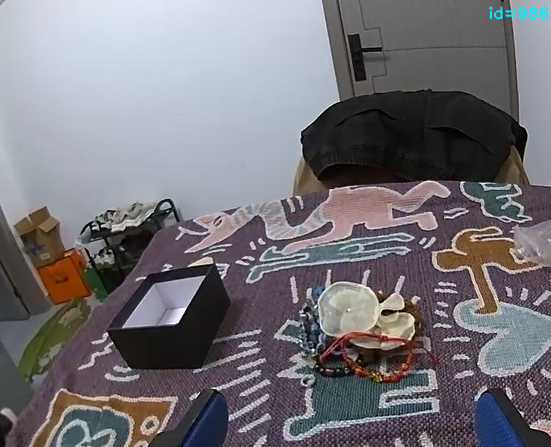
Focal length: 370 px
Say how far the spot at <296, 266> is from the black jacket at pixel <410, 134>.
447 millimeters
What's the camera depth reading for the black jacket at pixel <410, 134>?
762 millimeters
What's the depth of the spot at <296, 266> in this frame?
505 millimeters
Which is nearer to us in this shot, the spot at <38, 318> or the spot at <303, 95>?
the spot at <303, 95>
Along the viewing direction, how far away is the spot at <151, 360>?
378 millimeters
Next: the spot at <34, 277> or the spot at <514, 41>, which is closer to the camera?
the spot at <514, 41>
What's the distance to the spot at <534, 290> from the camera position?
327 millimeters
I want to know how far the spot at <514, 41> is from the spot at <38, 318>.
3553 millimeters
